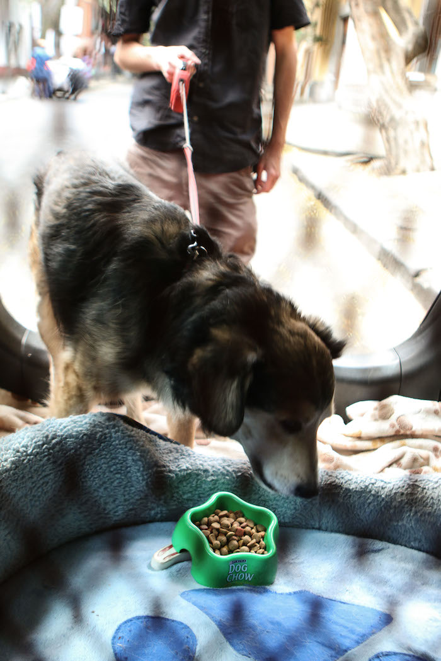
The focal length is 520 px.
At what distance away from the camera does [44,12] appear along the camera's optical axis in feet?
4.11

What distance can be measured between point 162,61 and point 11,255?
2.57ft

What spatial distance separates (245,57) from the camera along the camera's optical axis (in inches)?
51.9

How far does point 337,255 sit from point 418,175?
36cm

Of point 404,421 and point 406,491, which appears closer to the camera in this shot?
point 406,491

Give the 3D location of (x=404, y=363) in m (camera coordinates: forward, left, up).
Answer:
(1.77, -0.63, -0.11)

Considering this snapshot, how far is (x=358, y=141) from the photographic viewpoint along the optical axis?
5.26ft

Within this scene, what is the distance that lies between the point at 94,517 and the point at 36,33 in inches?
44.7

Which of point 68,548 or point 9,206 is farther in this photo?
point 9,206

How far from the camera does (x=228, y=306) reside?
3.23ft

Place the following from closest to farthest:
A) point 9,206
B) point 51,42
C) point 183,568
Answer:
point 183,568, point 51,42, point 9,206

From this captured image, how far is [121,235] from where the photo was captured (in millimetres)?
1167

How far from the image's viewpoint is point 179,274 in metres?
1.10

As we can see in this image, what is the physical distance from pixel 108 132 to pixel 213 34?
38 centimetres

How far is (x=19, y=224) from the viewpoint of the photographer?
1621 mm

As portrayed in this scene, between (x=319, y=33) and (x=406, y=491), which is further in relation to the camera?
(x=319, y=33)

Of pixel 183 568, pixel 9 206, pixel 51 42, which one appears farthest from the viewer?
pixel 9 206

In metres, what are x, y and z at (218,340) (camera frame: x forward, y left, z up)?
(0.94, 0.00, -0.02)

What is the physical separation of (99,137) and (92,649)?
1.23 m

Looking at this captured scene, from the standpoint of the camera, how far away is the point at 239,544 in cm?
98

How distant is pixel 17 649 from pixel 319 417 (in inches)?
24.7

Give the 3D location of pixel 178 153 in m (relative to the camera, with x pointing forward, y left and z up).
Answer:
(1.40, 0.11, 0.48)

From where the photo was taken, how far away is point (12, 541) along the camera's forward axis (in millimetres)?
927
